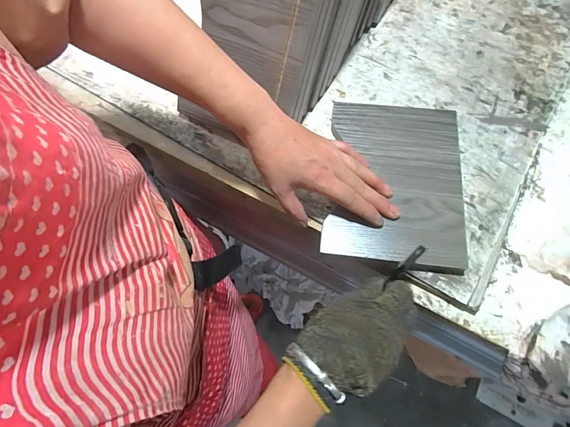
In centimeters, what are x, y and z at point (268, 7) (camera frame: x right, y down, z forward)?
(-1.6, -20.0, 33.3)

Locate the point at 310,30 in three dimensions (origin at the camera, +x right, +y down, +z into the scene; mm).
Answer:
(25, -175, 329)

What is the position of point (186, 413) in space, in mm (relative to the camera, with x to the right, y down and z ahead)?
(-104, 211, 361)

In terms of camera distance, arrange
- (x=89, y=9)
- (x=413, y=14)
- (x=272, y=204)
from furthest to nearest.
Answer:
(x=413, y=14) > (x=272, y=204) > (x=89, y=9)

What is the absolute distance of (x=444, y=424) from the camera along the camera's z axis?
3.527 ft

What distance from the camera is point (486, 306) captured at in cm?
34.9

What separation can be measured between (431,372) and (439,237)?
2.868ft

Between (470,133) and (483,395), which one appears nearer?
(470,133)

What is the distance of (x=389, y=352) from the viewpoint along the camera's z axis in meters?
0.297

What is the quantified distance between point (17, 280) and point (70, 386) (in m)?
0.055

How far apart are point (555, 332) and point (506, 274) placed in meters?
0.070

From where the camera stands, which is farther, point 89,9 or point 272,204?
point 272,204

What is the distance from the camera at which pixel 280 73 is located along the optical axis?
0.358 metres

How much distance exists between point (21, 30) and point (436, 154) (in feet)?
1.254

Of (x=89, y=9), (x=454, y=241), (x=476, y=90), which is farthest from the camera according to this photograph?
(x=476, y=90)

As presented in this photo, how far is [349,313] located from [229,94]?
22.3 cm

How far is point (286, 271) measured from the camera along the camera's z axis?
88.2 cm

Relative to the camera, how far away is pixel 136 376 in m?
0.181

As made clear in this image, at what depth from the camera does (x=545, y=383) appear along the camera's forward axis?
1.049 ft

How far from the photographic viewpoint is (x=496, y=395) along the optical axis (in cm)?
109.8

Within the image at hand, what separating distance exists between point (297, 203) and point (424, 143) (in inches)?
6.54

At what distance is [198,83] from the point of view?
0.295m

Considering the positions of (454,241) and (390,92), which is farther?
(390,92)
